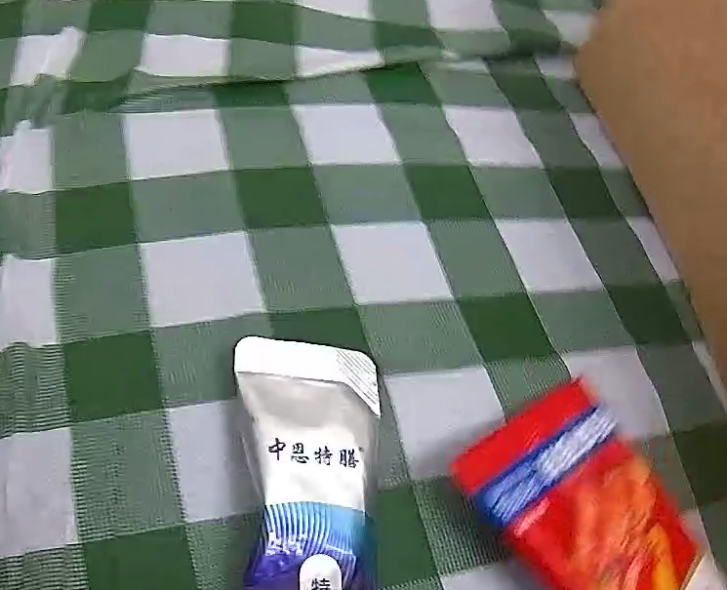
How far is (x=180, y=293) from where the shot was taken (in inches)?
8.21

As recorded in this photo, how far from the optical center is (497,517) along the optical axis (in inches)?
7.00

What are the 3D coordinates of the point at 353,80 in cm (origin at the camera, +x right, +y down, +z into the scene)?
(-0.3, -8.6, 28.2)

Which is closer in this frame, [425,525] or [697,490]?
[425,525]

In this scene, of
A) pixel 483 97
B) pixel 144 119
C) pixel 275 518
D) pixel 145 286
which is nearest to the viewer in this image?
pixel 275 518

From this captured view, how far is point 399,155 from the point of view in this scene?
26.4 centimetres

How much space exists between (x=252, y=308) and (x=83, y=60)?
0.13 metres

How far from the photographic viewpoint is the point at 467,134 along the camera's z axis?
28.1 centimetres

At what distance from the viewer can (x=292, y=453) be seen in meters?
0.17

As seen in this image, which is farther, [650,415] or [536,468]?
[650,415]

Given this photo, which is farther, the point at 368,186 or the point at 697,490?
the point at 368,186

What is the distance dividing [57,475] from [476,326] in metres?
0.13

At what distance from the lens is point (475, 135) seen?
0.925ft

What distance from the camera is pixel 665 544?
0.586 ft

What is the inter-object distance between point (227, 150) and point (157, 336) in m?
0.08

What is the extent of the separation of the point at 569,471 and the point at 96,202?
0.537ft

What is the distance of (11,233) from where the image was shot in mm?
207

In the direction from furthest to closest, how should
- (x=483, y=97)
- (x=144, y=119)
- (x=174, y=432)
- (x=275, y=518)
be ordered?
(x=483, y=97) > (x=144, y=119) > (x=174, y=432) > (x=275, y=518)

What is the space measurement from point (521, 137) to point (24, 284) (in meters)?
0.20

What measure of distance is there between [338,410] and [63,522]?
0.07 metres

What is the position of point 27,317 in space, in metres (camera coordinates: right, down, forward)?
(-0.095, 0.004, 0.192)

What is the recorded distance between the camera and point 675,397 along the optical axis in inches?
9.13

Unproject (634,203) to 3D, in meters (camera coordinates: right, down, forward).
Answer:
(0.111, -0.041, 0.285)
